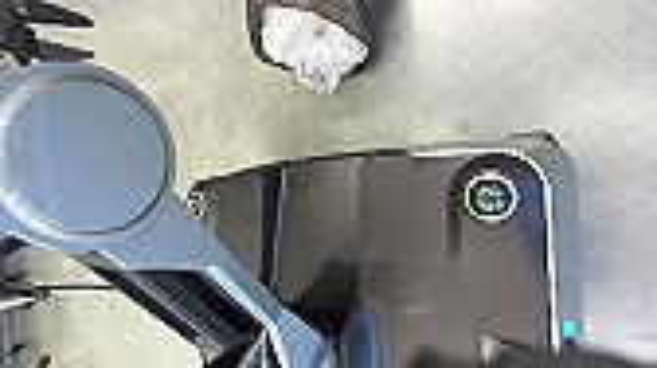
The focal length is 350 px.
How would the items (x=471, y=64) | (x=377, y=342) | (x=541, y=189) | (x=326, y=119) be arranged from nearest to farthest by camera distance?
1. (x=541, y=189)
2. (x=377, y=342)
3. (x=471, y=64)
4. (x=326, y=119)

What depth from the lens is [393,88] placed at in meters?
0.743

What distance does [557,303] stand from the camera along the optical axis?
1.149 ft

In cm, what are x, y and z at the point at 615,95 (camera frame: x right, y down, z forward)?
(44.3, -13.6, 54.3)

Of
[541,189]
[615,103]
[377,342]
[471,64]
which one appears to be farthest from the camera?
[471,64]

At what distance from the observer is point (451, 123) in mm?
683

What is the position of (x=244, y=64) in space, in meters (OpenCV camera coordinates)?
(-0.233, -0.335, 0.990)

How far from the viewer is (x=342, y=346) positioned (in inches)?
17.22

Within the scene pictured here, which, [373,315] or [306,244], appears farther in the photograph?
[306,244]

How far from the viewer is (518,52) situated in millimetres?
617

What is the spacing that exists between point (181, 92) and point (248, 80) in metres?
0.325

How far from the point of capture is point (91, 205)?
0.784 feet

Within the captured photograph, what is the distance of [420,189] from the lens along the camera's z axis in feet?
1.431

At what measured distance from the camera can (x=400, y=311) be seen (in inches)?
17.19

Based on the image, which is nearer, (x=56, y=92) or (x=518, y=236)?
(x=56, y=92)

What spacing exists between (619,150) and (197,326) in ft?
2.083

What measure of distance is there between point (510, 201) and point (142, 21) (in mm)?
1403

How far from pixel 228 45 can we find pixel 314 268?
2.474 ft

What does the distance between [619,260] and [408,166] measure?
381 millimetres

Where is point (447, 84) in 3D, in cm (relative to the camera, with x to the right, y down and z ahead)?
(23.1, -19.3, 68.3)

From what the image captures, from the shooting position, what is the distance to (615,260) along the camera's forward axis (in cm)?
54.0

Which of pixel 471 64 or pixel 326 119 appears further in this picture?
pixel 326 119

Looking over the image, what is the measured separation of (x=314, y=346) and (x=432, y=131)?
0.469 m
